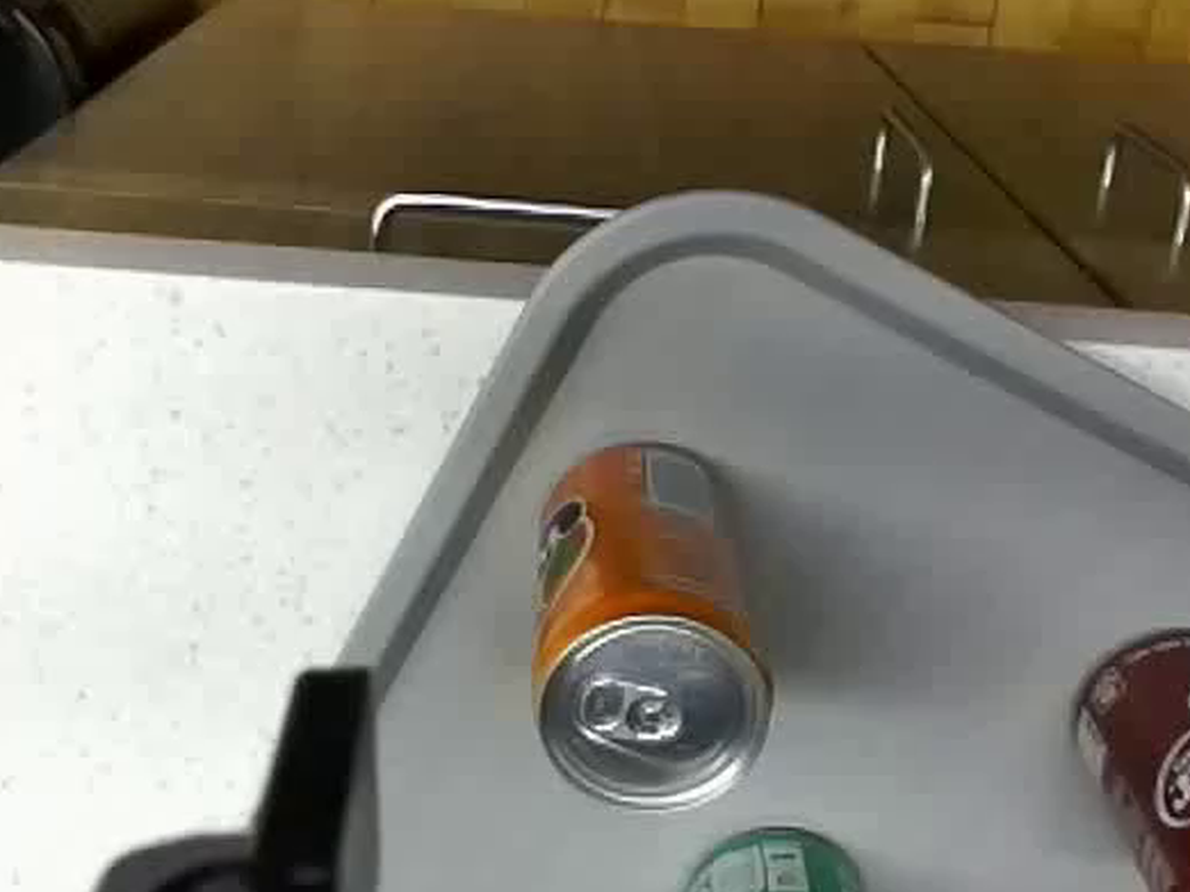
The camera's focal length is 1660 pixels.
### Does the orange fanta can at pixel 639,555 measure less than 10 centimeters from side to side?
Yes

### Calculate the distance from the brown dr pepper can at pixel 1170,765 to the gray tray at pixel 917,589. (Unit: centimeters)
8.7 centimeters

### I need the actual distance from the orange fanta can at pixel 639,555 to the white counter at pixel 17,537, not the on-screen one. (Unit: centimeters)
19.9 centimeters

